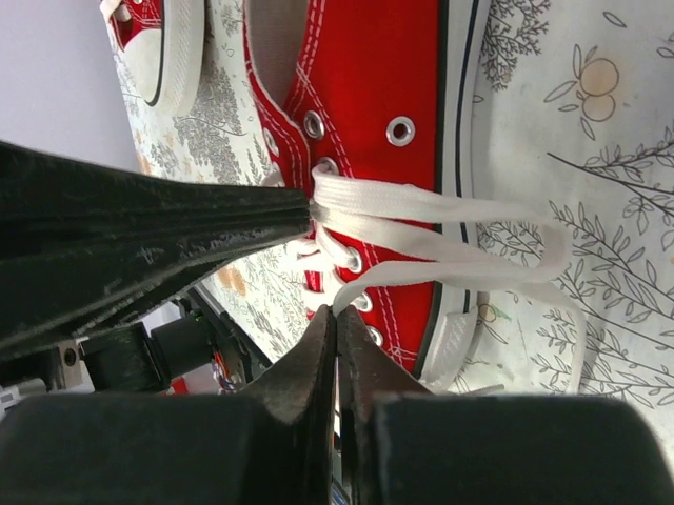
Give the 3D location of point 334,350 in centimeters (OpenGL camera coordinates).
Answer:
(-0.1, -2.3, -10.8)

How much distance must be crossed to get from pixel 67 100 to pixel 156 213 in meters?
0.637

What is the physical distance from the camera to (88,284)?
0.105 metres

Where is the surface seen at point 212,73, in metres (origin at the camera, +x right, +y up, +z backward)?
(-0.090, 0.129, -0.329)

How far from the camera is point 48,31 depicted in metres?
0.583

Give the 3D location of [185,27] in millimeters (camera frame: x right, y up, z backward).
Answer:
(-97, 144, -292)

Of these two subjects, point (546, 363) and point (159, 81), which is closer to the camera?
point (546, 363)

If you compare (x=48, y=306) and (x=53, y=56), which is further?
(x=53, y=56)

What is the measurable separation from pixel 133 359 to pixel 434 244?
0.422 meters

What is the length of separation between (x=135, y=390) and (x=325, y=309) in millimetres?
407

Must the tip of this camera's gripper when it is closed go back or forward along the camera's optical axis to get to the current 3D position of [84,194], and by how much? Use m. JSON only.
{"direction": "back", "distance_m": 0.042}

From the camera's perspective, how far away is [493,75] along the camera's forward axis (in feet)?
0.486

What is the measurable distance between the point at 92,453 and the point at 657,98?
13.8 cm

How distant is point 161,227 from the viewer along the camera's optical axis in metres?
0.118

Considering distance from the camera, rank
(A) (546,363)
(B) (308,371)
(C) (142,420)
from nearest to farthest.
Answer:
(C) (142,420) → (B) (308,371) → (A) (546,363)

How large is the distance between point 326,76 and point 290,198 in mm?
37

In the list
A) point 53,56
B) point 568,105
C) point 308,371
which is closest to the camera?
point 308,371

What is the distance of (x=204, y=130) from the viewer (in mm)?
375

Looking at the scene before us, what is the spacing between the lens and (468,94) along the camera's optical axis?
0.499 feet

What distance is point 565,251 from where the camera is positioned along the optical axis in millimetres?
140

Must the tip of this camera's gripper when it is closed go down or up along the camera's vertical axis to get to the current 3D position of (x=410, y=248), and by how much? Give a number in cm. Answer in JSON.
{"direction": "up", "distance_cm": 2.1}

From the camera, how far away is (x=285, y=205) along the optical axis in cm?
13.8

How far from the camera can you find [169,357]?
1.645 feet

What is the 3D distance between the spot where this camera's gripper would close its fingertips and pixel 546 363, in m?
0.081

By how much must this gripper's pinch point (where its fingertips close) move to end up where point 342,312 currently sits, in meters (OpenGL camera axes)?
(0.001, 0.002, 0.014)

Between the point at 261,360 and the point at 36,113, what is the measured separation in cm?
47.2
